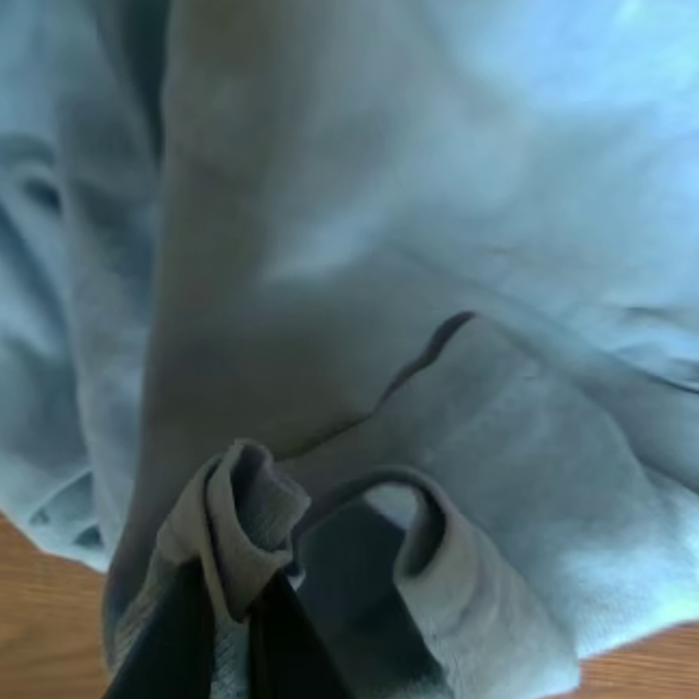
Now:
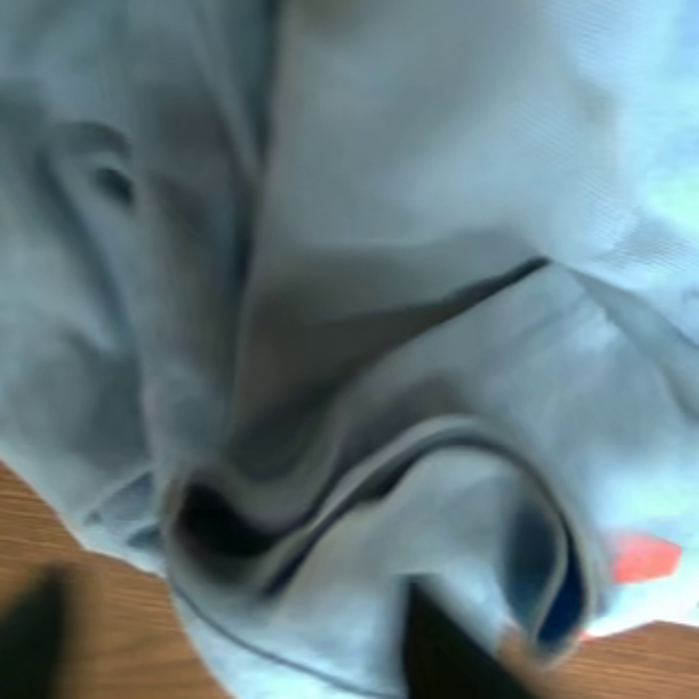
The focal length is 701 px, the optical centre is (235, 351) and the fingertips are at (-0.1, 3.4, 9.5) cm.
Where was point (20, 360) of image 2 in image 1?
out of view
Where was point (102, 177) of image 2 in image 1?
[32, 187]
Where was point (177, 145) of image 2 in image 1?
[97, 155]
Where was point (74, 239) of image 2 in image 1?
[9, 248]
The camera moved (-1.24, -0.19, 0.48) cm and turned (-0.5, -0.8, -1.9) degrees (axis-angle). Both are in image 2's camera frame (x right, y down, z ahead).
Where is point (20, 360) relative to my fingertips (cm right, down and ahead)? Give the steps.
Match in image 1: out of view, so can't triangulate
Depth by eye ~ 15.3 cm
Right of the camera = (x - centre x) * depth / focal length = (20 - 235) * 15.3 / 701 = -4.7 cm
Down from the camera = (y - centre y) * depth / focal length = (360 - 351) * 15.3 / 701 = 0.2 cm
Offset = (right, down, depth) - fingertips = (-4.7, 0.2, 15.3) - (-0.1, 3.4, 9.5) = (-4.6, -3.2, 5.8) cm
Between the fingers? no
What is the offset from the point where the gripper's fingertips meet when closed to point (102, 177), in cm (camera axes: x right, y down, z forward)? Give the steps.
Match in image 1: (32, 187)
Lens distortion: small
With the camera's turn undone = (32, 187) rotated by (0.5, 0.8, 1.9) degrees = (48, 175)
Parallax in x = 48 - 102 = -54 px
Pixels from centre = 48 - 235 = -187 px
Depth = (focal length * move right - pixels from centre * move ahead) / parallax = (701 * (-1.24) - (-187) * 0.48) / (-54) = (-869.24 - (-89.76)) / (-54) = -779.48 / (-54) = 14.4 cm
Right of the camera = (x - centre x) * depth / focal length = (102 - 235) * 14.4 / 701 = -2.7 cm
Down from the camera = (y - centre y) * depth / focal length = (177 - 351) * 14.4 / 701 = -3.6 cm
Offset = (right, down, depth) - fingertips = (-2.7, -3.6, 14.4) - (-0.1, 3.4, 9.5) = (-2.6, -7.0, 4.9) cm
Between the fingers? no
